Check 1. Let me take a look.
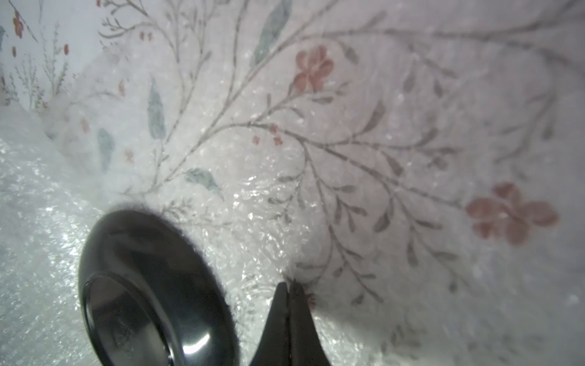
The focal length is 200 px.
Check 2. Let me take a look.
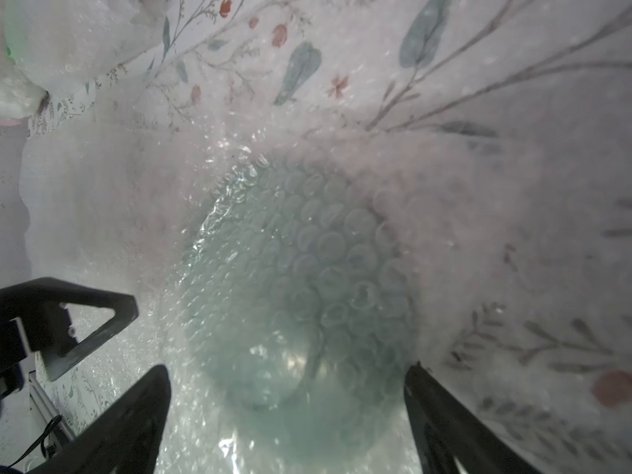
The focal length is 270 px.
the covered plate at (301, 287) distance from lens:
14 cm
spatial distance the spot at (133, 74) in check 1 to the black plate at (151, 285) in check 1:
11 cm
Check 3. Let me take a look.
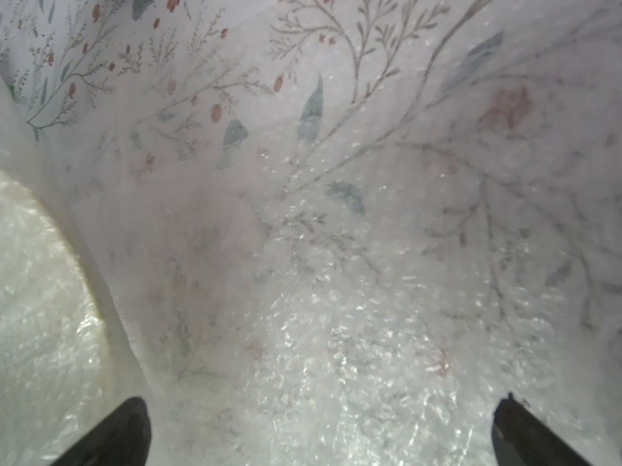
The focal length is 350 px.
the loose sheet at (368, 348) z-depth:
16 cm
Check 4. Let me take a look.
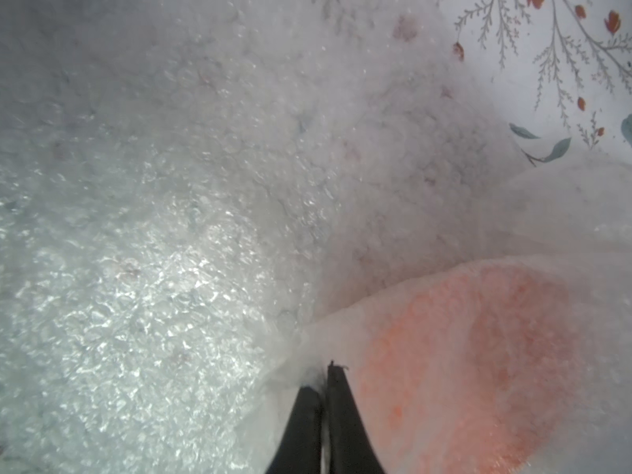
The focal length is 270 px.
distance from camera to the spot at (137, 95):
14 cm
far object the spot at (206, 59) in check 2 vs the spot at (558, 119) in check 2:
The spot at (206, 59) in check 2
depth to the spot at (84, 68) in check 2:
23 cm
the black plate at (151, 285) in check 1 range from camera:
12 cm
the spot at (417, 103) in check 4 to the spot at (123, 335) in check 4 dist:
22 cm
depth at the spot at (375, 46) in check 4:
16 cm
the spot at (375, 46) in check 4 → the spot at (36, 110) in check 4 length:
18 cm
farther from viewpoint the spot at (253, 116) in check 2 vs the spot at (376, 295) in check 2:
The spot at (253, 116) in check 2
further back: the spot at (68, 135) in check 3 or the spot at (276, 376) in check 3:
The spot at (68, 135) in check 3
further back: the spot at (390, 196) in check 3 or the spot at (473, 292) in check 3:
The spot at (390, 196) in check 3
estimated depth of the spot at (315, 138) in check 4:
16 cm
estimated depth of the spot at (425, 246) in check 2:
11 cm
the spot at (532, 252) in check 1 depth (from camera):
6 cm
